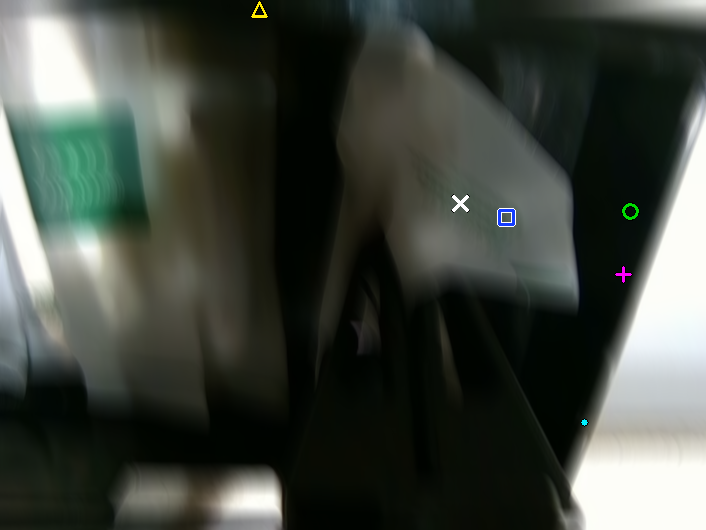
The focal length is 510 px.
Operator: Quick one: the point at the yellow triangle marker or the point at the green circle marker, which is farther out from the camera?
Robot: The point at the green circle marker
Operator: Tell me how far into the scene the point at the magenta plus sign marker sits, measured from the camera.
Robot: 12.2 centimeters
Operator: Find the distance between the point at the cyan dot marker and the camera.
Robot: 13.8 centimeters
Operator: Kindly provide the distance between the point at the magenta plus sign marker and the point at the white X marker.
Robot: 5.1 centimeters
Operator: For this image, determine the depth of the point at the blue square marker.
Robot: 10.2 centimeters
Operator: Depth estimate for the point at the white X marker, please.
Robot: 10.2 centimeters
